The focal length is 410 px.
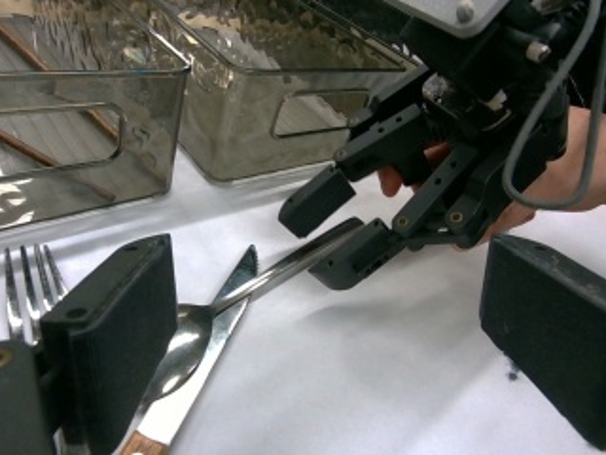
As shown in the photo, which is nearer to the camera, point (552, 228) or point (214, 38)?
point (552, 228)

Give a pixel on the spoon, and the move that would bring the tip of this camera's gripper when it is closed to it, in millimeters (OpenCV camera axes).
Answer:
[209,317], offset (-49, 32, 65)

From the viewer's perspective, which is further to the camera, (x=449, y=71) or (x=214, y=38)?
(x=214, y=38)

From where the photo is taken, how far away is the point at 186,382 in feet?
0.518

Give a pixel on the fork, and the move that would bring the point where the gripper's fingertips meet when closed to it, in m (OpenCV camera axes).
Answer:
(29, 285), offset (-0.123, 0.017, 0.057)

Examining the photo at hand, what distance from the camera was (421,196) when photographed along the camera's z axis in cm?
17.8

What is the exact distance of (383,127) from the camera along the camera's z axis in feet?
0.688

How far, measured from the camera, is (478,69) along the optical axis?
0.164 meters

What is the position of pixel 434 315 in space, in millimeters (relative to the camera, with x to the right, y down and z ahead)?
(74, 50, 232)

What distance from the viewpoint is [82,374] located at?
0.061 meters

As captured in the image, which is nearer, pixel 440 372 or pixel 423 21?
pixel 423 21

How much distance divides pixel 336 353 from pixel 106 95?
0.153m

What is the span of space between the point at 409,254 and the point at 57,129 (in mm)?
233

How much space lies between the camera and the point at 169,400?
0.151 meters

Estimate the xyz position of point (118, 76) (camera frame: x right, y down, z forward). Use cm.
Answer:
(-7.8, -6.3, 17.1)

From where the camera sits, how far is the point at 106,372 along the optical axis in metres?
0.064

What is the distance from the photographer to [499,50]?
0.159m

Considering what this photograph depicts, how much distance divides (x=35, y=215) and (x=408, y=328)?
192mm

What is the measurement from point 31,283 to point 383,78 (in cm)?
24.5
